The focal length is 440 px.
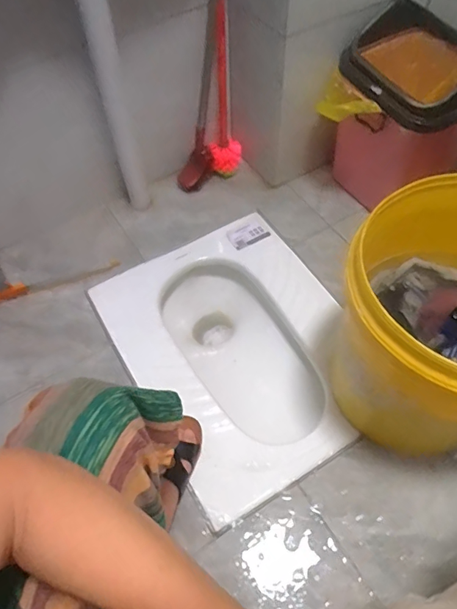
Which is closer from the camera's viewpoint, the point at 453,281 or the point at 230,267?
the point at 453,281

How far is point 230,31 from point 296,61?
174mm

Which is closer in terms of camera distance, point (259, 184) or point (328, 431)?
point (328, 431)

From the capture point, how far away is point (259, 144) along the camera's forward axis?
1.042 m

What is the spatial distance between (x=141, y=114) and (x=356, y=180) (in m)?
0.505

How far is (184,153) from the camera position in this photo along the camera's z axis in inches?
41.07

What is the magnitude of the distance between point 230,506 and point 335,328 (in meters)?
0.365

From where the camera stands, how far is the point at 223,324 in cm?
105.1

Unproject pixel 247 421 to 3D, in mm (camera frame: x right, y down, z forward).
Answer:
(38, 234, 885)

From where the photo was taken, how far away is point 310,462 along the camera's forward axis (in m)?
0.736

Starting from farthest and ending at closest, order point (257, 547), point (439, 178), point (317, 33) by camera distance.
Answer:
point (317, 33) > point (257, 547) > point (439, 178)

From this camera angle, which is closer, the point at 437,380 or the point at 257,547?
the point at 437,380

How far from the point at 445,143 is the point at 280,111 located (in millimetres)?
357

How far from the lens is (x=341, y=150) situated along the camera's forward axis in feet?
3.314

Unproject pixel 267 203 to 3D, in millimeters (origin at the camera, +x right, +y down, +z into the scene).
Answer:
(91, -236, 1043)

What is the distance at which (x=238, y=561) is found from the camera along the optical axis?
66.1 centimetres

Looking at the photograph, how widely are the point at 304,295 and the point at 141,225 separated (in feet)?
1.320

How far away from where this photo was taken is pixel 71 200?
100.4cm

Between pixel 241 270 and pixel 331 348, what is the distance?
0.881ft

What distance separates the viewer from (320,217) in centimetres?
103.4

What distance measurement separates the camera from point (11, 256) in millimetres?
963

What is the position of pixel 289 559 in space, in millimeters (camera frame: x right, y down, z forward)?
(91, 380, 658)

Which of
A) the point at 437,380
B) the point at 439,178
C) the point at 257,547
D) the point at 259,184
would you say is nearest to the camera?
the point at 437,380
